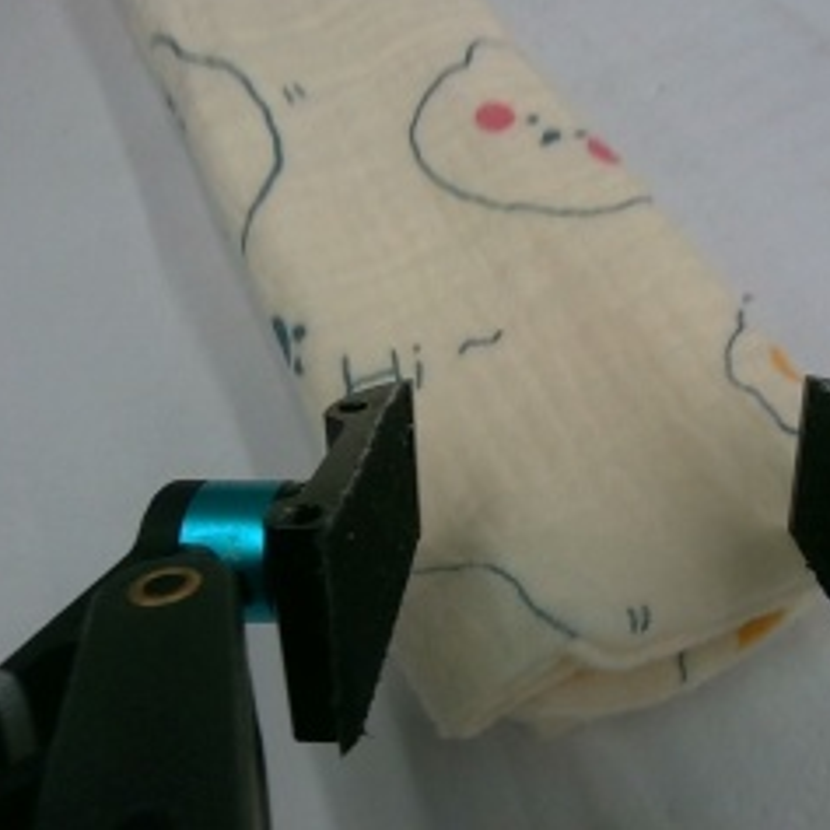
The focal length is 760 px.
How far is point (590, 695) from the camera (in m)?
0.100
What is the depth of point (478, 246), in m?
0.126
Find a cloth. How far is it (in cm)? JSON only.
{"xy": [464, 253], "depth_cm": 12.6}
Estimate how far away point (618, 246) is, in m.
0.123
